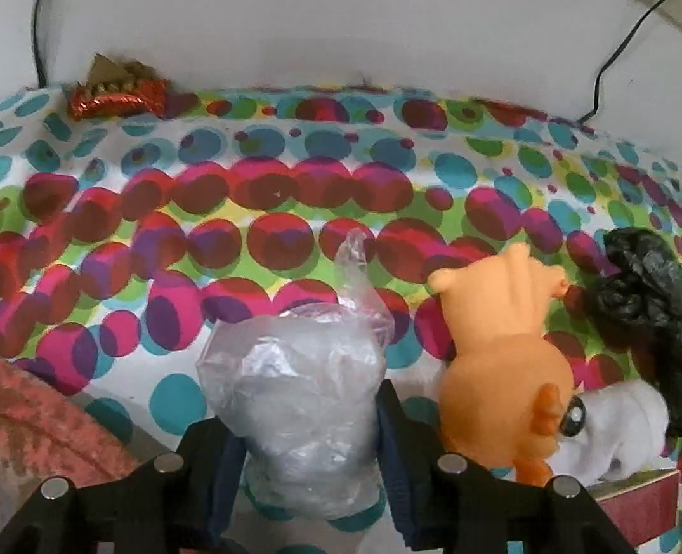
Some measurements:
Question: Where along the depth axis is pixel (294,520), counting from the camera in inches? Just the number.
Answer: 4.5

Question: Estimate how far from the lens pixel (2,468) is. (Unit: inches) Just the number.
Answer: 4.3

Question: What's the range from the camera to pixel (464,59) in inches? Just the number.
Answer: 8.0

